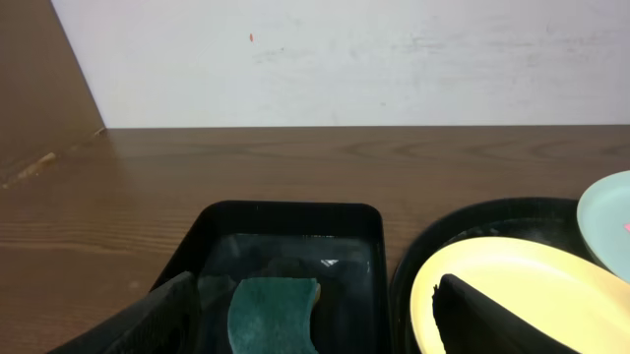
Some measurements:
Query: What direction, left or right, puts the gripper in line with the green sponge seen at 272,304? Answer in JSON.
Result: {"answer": "left"}
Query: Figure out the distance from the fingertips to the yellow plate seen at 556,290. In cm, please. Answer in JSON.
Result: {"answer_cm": 28.0}
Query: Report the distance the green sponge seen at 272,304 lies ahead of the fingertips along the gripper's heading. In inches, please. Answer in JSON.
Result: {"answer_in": 4.3}
